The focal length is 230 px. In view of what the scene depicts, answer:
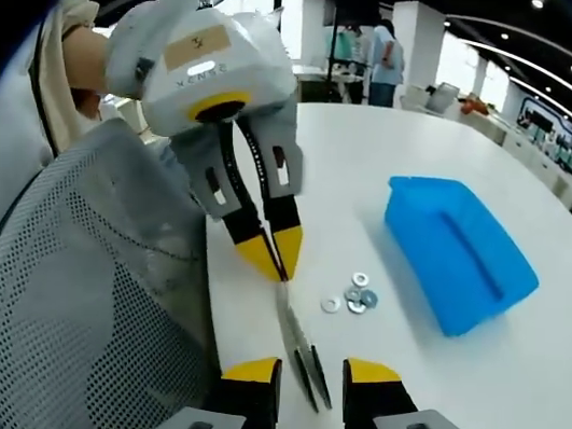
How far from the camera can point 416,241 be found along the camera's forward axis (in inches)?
7.19

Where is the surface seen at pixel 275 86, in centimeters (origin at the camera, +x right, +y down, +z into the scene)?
(-0.6, -5.5, 8.6)

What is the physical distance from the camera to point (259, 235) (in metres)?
0.158

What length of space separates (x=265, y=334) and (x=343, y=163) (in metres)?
0.283

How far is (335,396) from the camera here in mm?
113

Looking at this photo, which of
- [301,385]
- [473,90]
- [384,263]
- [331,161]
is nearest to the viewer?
[301,385]

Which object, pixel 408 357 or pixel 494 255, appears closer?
pixel 408 357

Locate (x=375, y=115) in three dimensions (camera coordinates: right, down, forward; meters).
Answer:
(0.262, -0.314, 0.616)

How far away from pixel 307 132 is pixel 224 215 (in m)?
0.362

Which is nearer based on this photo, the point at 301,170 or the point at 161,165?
the point at 301,170

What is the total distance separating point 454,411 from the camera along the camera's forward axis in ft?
0.276

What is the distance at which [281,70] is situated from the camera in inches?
3.34

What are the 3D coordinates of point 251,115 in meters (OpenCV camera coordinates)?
(-0.022, -0.062, 0.132)

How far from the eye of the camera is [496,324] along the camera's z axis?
0.131m

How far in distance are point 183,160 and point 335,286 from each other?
15.3cm

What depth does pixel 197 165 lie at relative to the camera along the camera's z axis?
137mm

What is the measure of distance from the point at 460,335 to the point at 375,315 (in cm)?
8.7

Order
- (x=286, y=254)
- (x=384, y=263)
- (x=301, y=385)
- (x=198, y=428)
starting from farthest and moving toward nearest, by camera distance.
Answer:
(x=384, y=263) → (x=286, y=254) → (x=301, y=385) → (x=198, y=428)

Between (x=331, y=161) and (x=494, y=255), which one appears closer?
(x=494, y=255)

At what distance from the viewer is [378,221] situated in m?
0.245

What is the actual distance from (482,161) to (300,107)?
0.555m

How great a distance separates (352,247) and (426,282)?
0.080 metres

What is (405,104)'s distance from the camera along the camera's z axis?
1.995m
